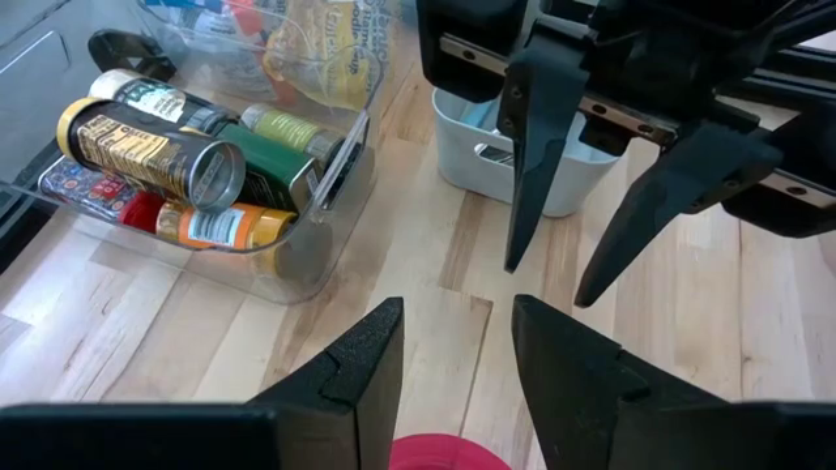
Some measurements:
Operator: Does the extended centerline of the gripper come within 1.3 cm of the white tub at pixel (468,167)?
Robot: No.
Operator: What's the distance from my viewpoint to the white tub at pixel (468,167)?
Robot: About 32.6 cm.
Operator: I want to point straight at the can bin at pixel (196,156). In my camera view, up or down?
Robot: Up.
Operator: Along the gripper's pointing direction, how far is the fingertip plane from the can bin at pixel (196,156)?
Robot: About 15.7 cm.
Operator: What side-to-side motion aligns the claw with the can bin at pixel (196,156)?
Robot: Left 14.6 cm.
